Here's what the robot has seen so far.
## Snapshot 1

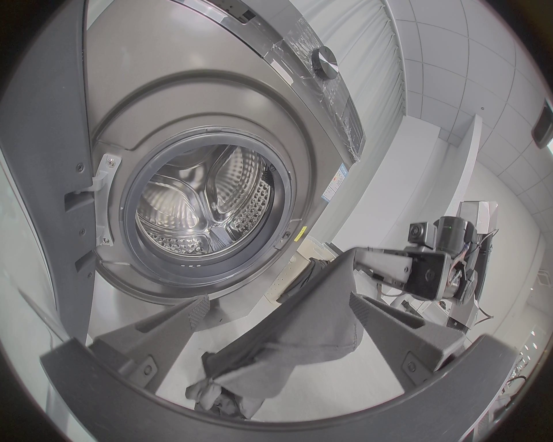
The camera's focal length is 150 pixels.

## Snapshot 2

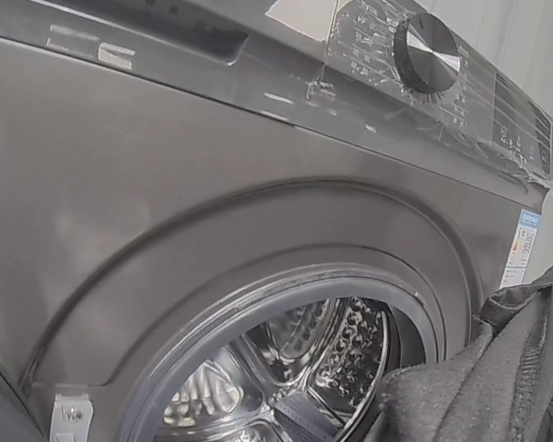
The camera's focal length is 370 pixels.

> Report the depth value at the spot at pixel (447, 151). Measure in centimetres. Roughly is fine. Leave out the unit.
28
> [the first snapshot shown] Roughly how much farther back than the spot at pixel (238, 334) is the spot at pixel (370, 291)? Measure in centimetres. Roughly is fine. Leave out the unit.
115
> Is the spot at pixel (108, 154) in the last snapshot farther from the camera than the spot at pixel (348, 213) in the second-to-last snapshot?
No
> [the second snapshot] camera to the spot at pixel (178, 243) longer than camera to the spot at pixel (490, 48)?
No
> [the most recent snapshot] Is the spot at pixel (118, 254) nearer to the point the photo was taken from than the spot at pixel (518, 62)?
Yes
